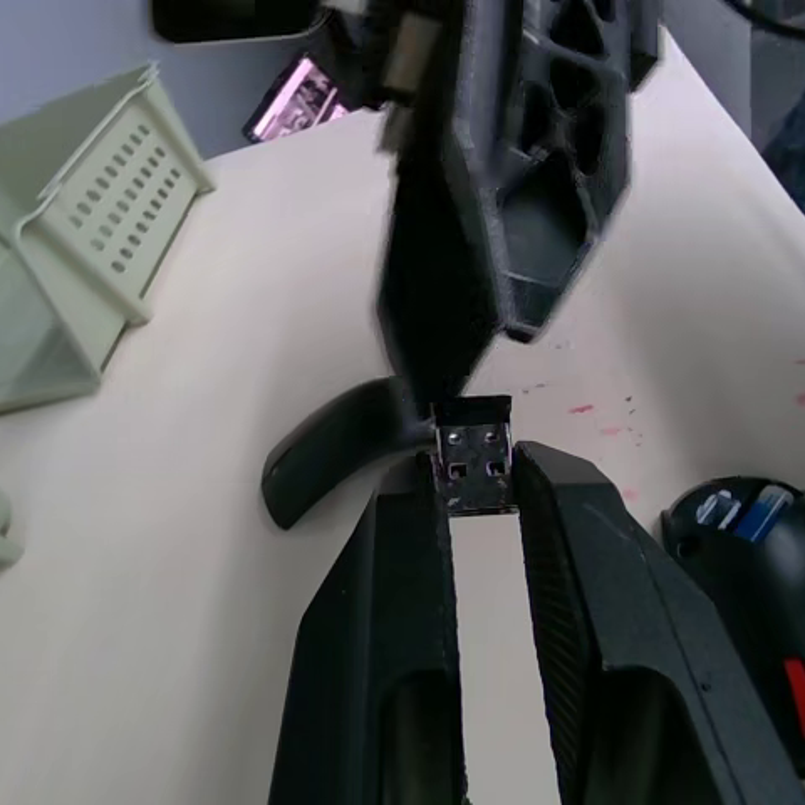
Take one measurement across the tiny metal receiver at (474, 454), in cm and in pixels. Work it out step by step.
True size ~ 1.9 cm
Edges: (472, 397), (477, 515)
Apparent size = sqrt((477 - 472)**2 + (515 - 397)**2) = 118 px
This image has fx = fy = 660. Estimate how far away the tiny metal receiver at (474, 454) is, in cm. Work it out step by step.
Distance from the camera = focal length * true size / apparent size = 660 * 1.9 / 118 = 10.6 cm
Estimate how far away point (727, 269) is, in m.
0.338
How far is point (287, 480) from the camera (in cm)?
32.6
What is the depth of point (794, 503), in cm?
22.4
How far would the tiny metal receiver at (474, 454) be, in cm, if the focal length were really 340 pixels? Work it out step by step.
Distance from the camera = focal length * true size / apparent size = 340 * 1.9 / 118 = 5.5 cm
